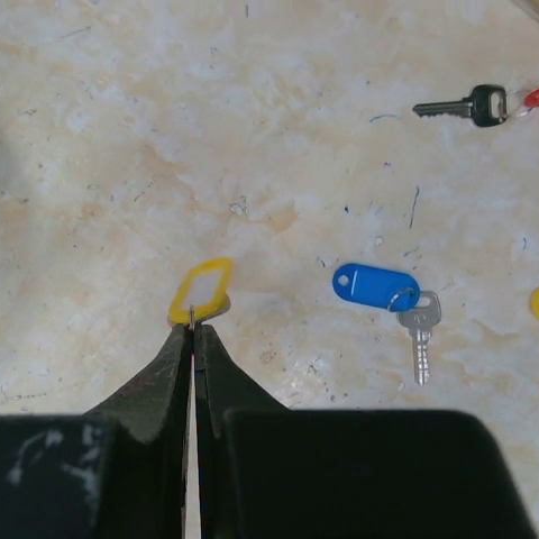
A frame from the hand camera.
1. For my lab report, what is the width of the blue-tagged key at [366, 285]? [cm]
Around 2.1 cm.
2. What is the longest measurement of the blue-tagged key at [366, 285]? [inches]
Around 1.9 in.
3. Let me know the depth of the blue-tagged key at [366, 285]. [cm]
Around 24.8 cm.
